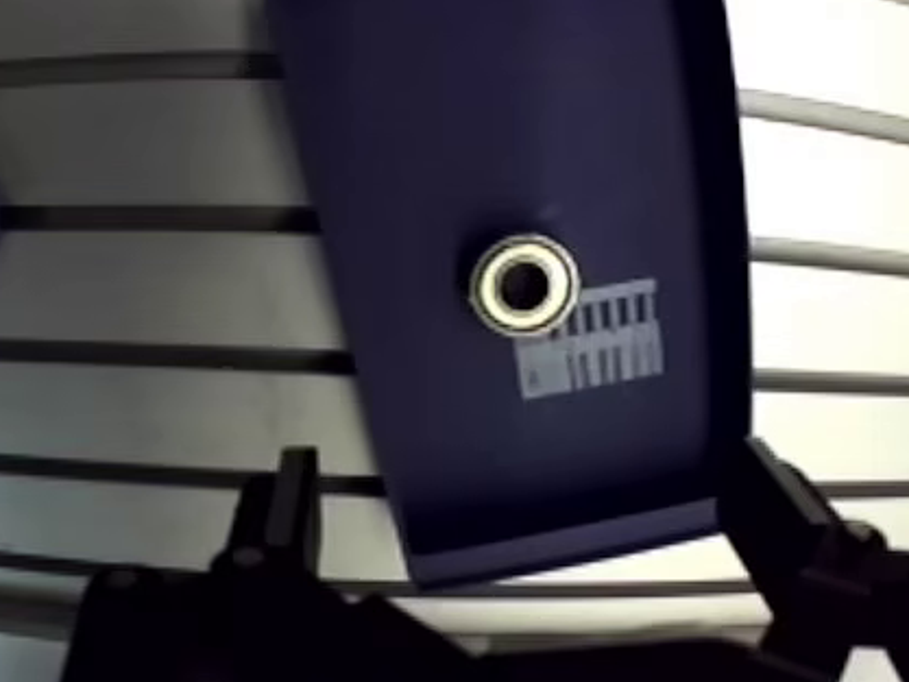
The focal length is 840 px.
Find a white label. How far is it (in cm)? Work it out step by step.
Location: (598, 351)
Edges: (516, 351), (658, 327)
Span in pixels = √((658 - 516)² + (351 - 327)²) = 144 px
Real span ≈ 5.0 cm
Depth = focal length · real span / span in pixels = 840 · 5.0 / 144 = 29.2 cm
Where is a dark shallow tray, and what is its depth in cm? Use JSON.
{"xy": [511, 99], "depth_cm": 24.1}
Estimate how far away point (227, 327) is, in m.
0.280
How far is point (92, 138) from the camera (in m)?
0.253
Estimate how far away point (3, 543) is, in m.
0.323
